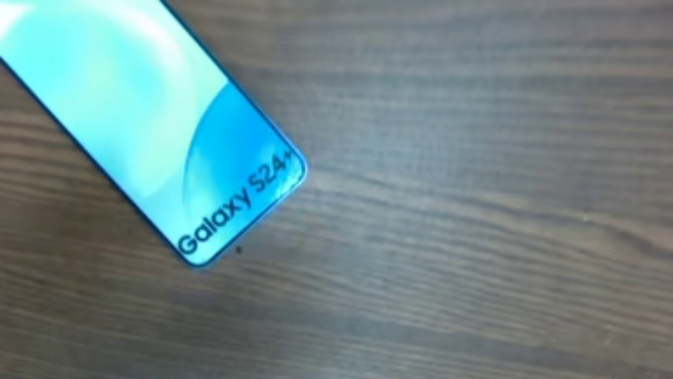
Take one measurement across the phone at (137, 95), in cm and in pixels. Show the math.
Actual size ≈ 7.2 cm
Opposite edges: (81, 146), (197, 42)
Size in pixels = sqrt((197 - 81)^2 + (146 - 42)^2) = 156 px
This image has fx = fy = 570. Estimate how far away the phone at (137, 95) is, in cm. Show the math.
Distance = focal length * actual size / size in pixels = 570 * 7.2 / 156 = 26.3 cm
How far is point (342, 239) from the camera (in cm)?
28.3
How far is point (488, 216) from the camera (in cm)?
28.5
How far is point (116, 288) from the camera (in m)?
0.280
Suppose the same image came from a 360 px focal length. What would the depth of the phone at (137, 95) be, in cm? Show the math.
Distance = focal length * actual size / size in pixels = 360 * 7.2 / 156 = 16.6 cm
